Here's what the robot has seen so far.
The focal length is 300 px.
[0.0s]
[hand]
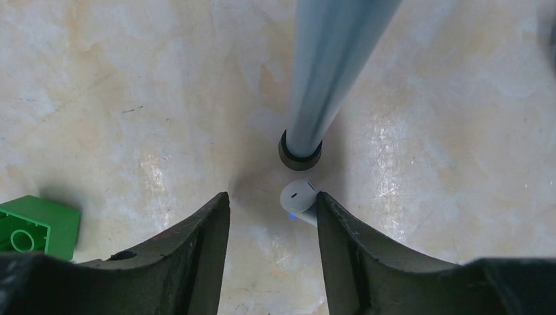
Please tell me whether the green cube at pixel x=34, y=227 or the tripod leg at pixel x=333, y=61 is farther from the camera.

green cube

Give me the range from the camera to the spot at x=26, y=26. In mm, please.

154

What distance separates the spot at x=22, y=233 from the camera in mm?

154

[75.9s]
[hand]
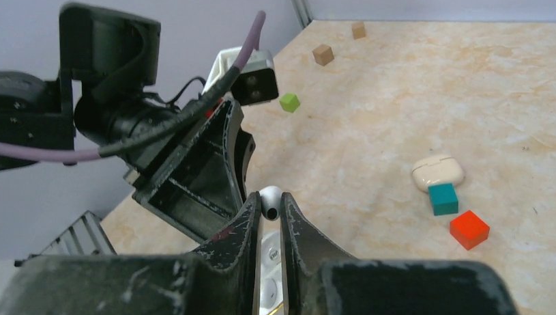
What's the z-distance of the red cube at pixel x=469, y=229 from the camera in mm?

288

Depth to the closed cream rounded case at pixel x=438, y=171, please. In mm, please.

342

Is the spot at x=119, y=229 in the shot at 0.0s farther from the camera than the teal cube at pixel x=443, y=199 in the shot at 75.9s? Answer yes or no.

No.

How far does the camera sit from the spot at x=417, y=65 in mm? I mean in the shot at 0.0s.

134

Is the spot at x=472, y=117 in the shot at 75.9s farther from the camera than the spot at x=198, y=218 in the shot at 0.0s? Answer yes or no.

Yes.

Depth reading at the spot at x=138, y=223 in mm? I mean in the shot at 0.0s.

168

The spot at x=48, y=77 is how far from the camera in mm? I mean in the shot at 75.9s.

500

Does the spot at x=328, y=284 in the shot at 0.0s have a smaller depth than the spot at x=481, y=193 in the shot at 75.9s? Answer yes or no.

Yes.

